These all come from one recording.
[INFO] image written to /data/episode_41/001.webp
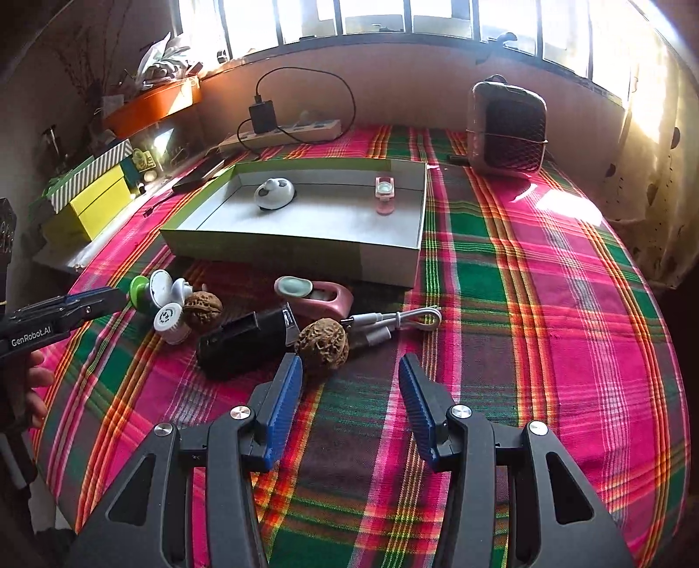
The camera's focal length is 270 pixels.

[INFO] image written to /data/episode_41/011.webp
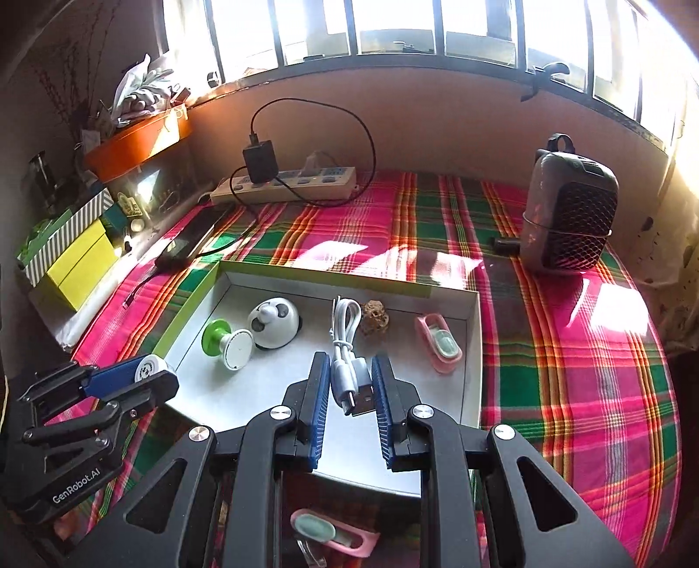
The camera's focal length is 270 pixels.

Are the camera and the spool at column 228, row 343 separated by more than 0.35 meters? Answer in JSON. {"estimate": false}
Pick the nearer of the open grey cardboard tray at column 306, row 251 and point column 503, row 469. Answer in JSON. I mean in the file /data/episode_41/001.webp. {"estimate": "point column 503, row 469"}
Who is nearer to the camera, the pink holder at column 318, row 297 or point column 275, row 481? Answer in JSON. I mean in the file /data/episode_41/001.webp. {"estimate": "point column 275, row 481"}
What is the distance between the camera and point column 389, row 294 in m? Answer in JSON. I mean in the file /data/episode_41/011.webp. {"estimate_m": 0.212}
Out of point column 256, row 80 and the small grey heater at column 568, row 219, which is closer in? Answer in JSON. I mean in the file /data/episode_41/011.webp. {"estimate": "small grey heater at column 568, row 219"}
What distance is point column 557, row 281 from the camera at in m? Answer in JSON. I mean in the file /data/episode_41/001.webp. {"estimate_m": 0.174}
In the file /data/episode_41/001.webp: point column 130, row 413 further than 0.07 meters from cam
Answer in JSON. {"estimate": true}
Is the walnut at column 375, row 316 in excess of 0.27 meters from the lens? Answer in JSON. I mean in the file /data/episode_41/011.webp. {"estimate": false}
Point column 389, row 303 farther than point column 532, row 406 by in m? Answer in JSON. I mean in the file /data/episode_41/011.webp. {"estimate_m": 0.066}
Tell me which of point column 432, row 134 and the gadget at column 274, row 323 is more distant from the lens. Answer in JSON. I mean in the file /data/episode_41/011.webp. {"estimate": "point column 432, row 134"}
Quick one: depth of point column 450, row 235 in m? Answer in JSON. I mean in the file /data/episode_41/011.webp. {"estimate_m": 0.298}
